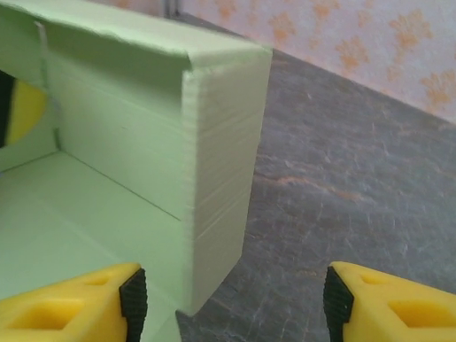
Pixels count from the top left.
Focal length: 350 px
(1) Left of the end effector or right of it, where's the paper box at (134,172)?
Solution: Left
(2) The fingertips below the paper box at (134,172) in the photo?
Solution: Yes
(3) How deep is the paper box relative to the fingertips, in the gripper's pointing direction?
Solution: 4.0 inches
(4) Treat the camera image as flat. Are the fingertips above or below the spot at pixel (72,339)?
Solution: Above
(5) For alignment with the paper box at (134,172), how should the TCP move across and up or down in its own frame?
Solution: Left: 2.3 inches / down: 1.0 inches
